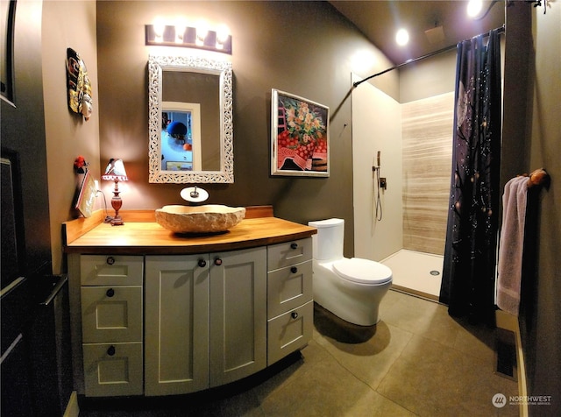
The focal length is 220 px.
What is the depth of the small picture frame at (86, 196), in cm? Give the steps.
Endpoints: (91, 172), (80, 214)
Physical size ≈ 23.6 cm
Size in pixels = sqrt((91 - 80)^2 + (214 - 172)^2) = 43 px
Depth = focal length * physical size / size in pixels = 220 * 23.6 / 43 = 120.7 cm
